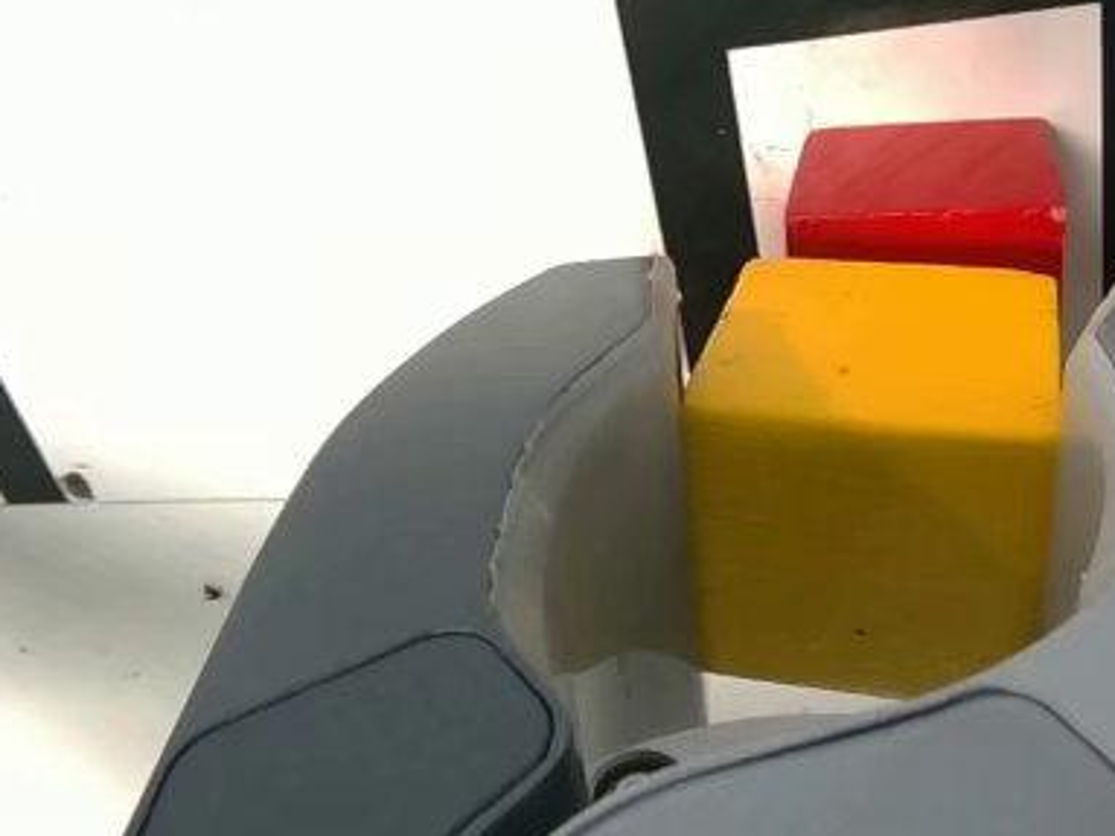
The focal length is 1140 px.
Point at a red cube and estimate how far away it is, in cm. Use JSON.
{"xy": [950, 190], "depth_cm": 17.1}
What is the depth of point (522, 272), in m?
0.23
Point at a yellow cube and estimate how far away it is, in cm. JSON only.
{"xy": [892, 490], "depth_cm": 11.5}
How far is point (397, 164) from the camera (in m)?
0.22
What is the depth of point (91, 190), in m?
0.24
